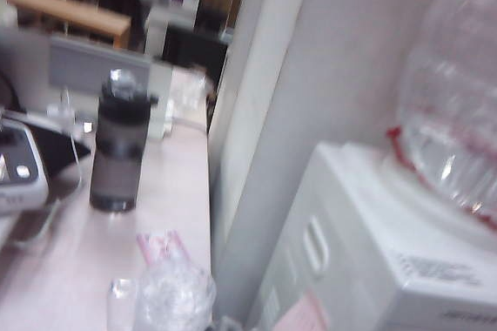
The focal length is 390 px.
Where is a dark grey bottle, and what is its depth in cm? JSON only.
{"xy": [124, 104], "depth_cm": 53.3}
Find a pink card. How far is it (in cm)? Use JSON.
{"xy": [302, 327], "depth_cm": 45.7}
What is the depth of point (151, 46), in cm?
380.3
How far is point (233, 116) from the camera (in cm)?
83.8
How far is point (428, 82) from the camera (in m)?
0.390
